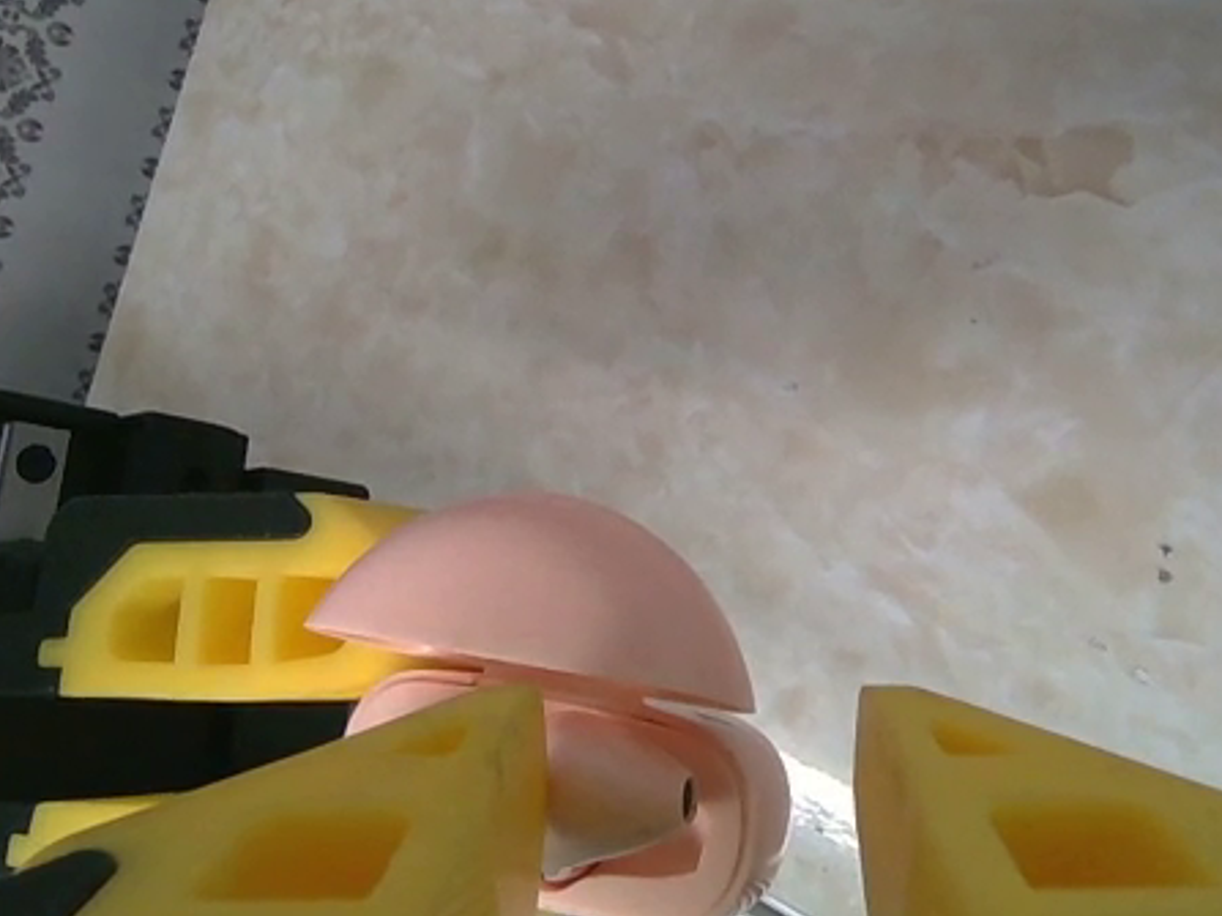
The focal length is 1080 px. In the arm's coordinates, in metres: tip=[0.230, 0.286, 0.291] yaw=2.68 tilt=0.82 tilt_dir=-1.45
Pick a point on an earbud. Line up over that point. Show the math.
Earbud: pixel (621, 791)
Going straight down, the gripper lands at: (745, 726)
Offset right in the image ≈ -0.010 m
Offset up in the image ≈ -0.006 m
Image right, in the arm's axes = (cos(yaw), sin(yaw)) = (cos(2.68), sin(2.68)) = (-0.895, 0.445)
Image up, in the arm's axes = (-sin(yaw), cos(yaw)) = (-0.445, -0.895)
Move = offset right · image right + offset up · image up = -0.010 · (-0.895, 0.445) + (-0.006) · (-0.445, -0.895) = (0.012, 0.001) m
New position = tip + move = (0.230, 0.286) + (0.012, 0.001) = (0.242, 0.287) m
Length of the move = √(0.012² + 0.001²) = 0.012 m
Lined up already (within 0.02 m)? 0.012 < 0.02, so yes
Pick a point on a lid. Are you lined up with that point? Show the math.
Lid: pixel (534, 594)
Going straight down, the gripper lands at: (745, 726)
Offset right in the image ≈ -0.016 m
Offset up in the image ≈ 0.012 m
Image right, in the arm's axes = (cos(yaw), sin(yaw)) = (cos(2.68), sin(2.68)) = (-0.895, 0.445)
Image up, in the arm's axes = (-sin(yaw), cos(yaw)) = (-0.445, -0.895)
Move = offset right · image right + offset up · image up = -0.016 · (-0.895, 0.445) + 0.012 · (-0.445, -0.895) = (0.009, -0.018) m
New position = tip + move = (0.230, 0.286) + (0.009, -0.018) = (0.239, 0.268) m
Length of the move = √(0.009² + (-0.018)²) = 0.02012 m
Lined up (within 0.02 m)? 0.02012 ≥ 0.02, so no
